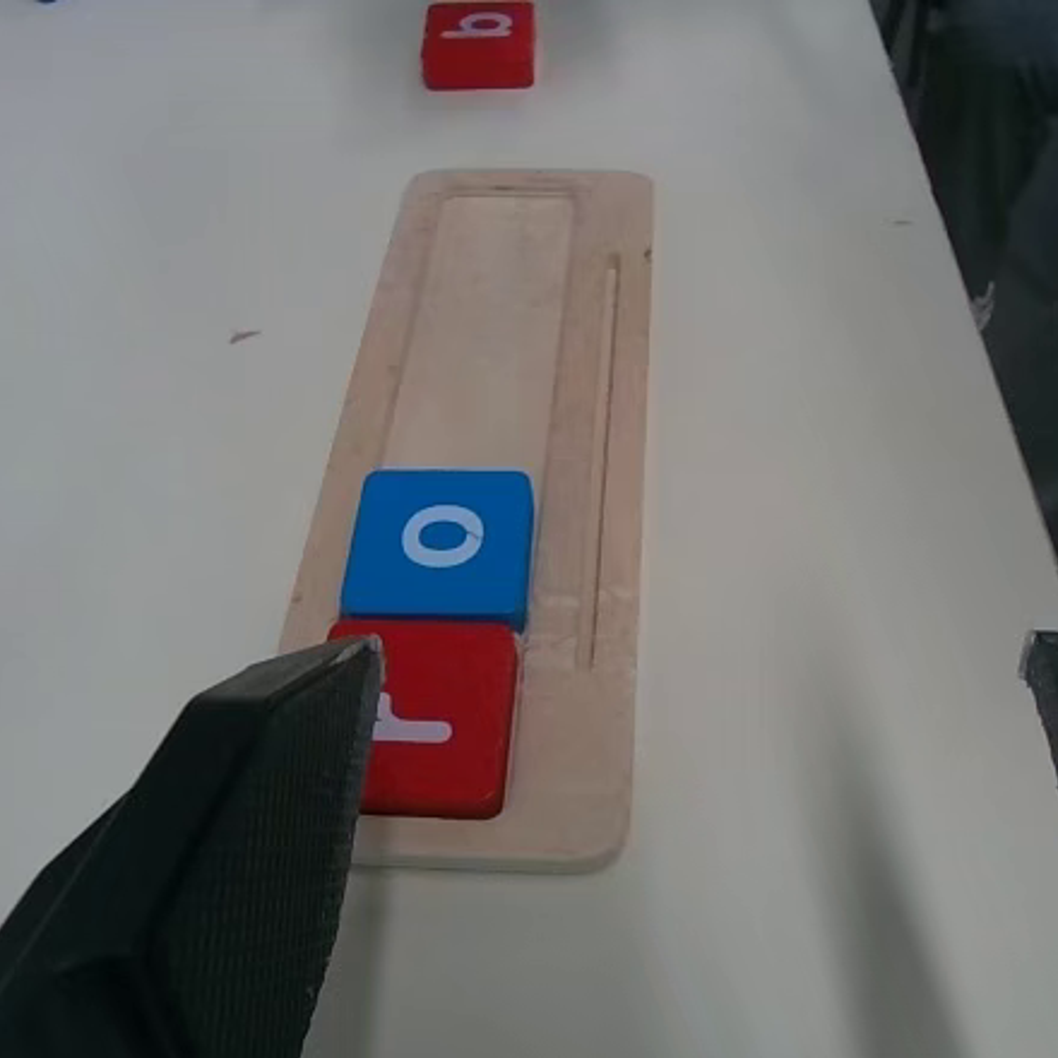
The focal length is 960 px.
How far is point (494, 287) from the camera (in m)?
0.210
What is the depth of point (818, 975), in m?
0.133
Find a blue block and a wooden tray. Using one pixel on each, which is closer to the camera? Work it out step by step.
Blue block: at (441, 535), depth ≈ 16.3 cm
Wooden tray: at (510, 323), depth ≈ 20.3 cm
Comparison: 16.3 < 20.3
Closer: blue block
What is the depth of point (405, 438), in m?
0.184
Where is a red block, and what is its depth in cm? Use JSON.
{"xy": [450, 672], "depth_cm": 14.9}
